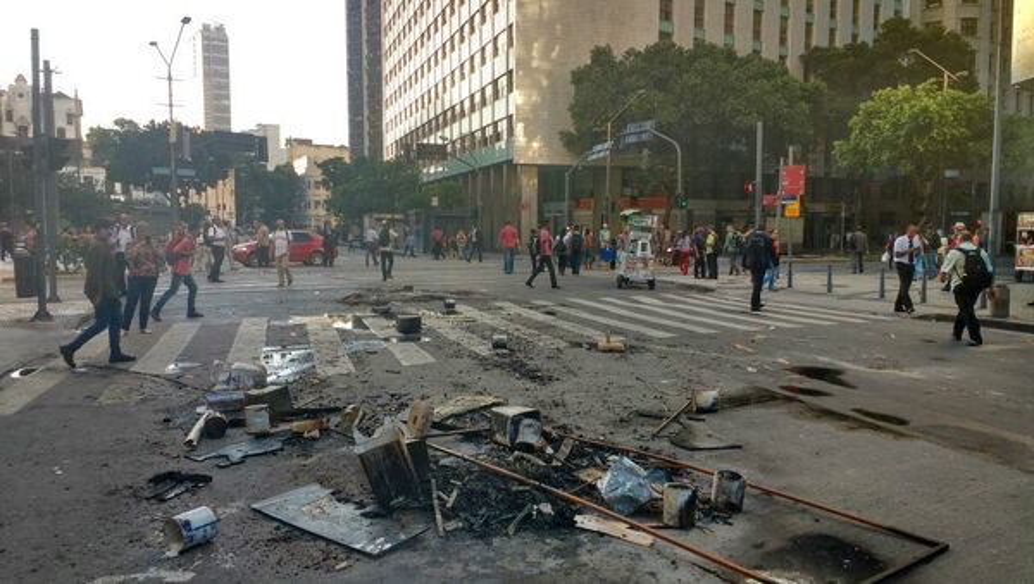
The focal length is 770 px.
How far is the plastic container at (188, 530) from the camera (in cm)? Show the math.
Endpoints: (165, 539), (218, 518)
Real size ~ 31.3 cm
Apparent size = sqrt((218 - 165)**2 + (539 - 518)**2) = 57 px
Distance = focal length * real size / apparent size = 770 * 31.3 / 57 = 422.8 cm
